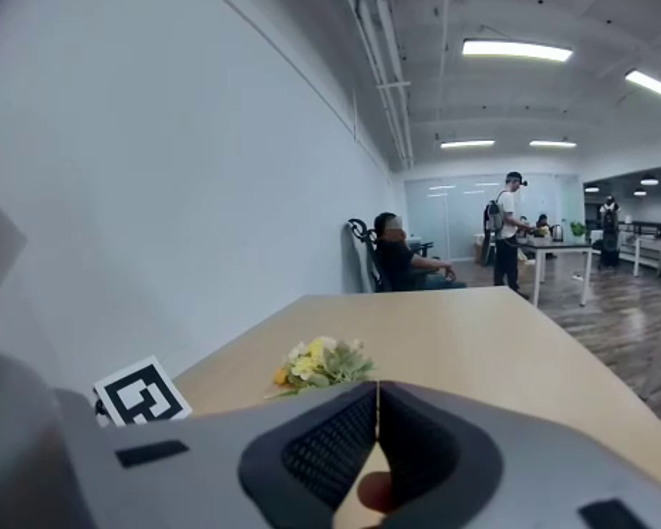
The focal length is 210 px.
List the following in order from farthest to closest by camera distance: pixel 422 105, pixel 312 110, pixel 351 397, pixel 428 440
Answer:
pixel 422 105 → pixel 312 110 → pixel 351 397 → pixel 428 440

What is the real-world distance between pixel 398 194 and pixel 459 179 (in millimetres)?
1422

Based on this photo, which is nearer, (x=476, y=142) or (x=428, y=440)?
(x=428, y=440)

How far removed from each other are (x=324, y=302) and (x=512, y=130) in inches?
222.98

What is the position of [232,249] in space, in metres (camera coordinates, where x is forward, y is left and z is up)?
(0.776, 0.356, 0.055)

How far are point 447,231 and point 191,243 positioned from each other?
4.666 meters

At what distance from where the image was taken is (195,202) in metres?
0.643

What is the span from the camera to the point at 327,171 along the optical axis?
1.569 m

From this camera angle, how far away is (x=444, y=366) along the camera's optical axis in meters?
0.373

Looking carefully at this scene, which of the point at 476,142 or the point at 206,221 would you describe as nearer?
the point at 206,221

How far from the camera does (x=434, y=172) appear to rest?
4203mm

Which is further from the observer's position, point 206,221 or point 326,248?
point 326,248

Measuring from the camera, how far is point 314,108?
138.5cm

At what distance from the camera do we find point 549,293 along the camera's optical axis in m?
2.012

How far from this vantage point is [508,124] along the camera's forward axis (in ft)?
10.348

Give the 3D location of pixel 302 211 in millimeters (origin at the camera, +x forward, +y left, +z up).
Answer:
(1227, 166, 302)

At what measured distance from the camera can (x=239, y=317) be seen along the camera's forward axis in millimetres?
771

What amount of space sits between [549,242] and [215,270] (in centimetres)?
309.8

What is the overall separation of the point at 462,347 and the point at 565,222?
18.215 ft

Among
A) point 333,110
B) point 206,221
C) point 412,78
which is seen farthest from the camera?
point 412,78

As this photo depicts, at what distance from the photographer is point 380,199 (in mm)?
3288

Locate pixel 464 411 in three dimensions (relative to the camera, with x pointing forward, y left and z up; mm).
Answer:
(58, -46, -54)

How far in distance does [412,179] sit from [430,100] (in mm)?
1728
